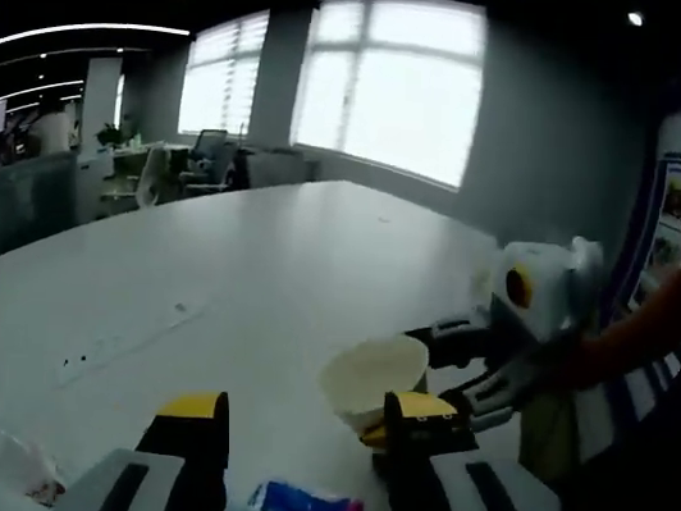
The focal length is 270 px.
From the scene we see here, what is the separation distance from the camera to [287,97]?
244.1cm

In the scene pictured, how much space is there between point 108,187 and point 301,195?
7.833ft

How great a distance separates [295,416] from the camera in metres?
0.280

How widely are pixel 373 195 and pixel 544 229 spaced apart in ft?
4.615

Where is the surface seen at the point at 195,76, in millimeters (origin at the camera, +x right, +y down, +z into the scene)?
(-2129, -2756, 3014)

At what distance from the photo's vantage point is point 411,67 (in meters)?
1.793

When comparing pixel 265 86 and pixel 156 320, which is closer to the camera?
pixel 156 320

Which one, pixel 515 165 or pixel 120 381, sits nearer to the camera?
pixel 120 381

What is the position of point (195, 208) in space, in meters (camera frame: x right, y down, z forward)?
(-0.472, -0.159, 0.791)

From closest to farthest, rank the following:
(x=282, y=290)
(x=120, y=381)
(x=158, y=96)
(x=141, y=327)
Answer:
(x=120, y=381) → (x=141, y=327) → (x=282, y=290) → (x=158, y=96)

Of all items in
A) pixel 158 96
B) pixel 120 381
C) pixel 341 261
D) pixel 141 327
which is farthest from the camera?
pixel 158 96

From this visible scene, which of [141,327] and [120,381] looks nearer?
[120,381]

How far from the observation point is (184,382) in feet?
0.925

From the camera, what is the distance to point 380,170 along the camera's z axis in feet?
7.265

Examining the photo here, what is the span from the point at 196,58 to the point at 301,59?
2174mm

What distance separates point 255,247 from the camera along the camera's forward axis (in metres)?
0.621

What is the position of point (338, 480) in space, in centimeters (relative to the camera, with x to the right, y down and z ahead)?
(0.3, 23.8, 21.5)

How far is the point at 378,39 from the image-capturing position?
5.967 feet

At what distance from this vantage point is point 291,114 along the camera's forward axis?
248.4 cm

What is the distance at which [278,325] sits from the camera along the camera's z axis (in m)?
0.413

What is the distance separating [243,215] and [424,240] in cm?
58.1

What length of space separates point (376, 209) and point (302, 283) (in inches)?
24.08

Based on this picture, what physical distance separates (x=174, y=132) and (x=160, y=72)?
142.6 cm
